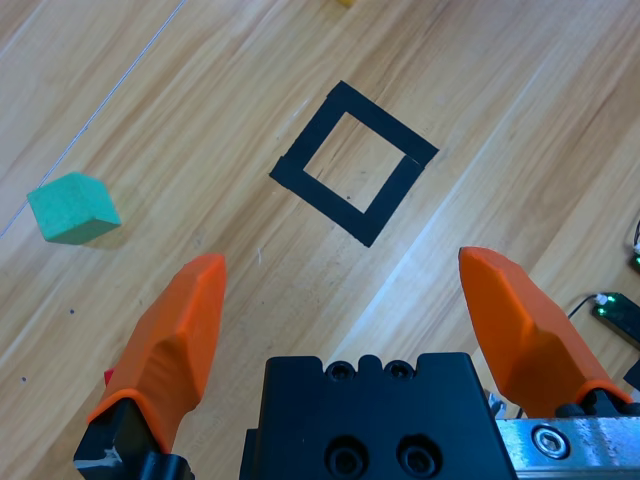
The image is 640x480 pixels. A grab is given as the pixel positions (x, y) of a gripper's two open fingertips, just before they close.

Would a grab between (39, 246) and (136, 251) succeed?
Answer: No

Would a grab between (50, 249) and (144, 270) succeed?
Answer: No

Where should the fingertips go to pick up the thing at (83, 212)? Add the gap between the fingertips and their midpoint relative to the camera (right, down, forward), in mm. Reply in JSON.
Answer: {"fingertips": [[64, 174], [93, 256]], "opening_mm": 74, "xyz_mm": [-196, -23, 319]}

